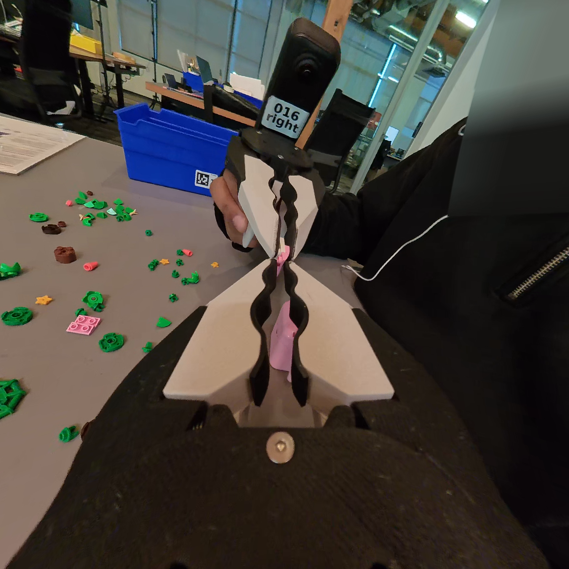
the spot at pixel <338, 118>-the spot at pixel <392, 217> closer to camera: The spot at pixel <392, 217>
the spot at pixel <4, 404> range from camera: 14.2 centimeters
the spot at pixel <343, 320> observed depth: 8.9 centimeters
